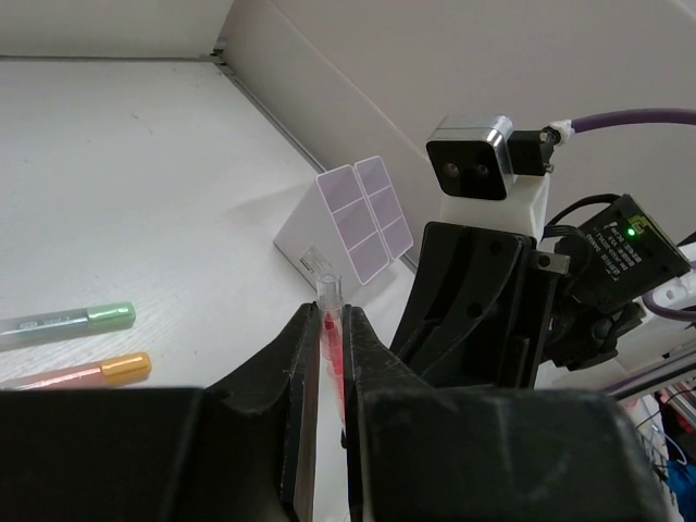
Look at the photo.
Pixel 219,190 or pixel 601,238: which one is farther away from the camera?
pixel 219,190
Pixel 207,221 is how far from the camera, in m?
0.581 m
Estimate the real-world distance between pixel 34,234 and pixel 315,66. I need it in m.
0.582 m
